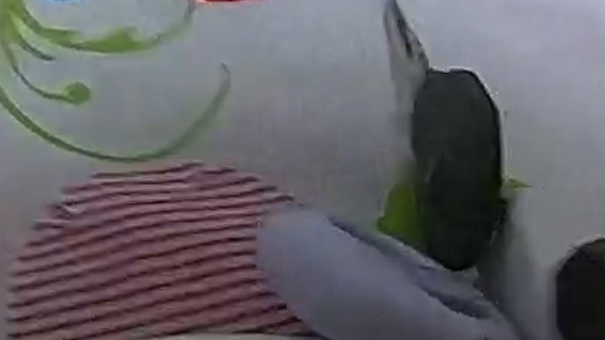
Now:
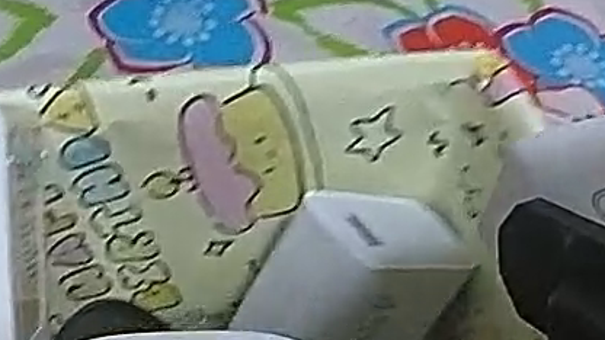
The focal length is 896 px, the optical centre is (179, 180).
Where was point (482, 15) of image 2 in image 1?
out of view
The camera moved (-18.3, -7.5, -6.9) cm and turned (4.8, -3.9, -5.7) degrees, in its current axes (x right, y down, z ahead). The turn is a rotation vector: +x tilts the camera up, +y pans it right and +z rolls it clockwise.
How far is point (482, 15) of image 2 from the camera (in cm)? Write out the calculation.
Same point in image 1: out of view, so can't triangulate
Depth ≈ 38.3 cm
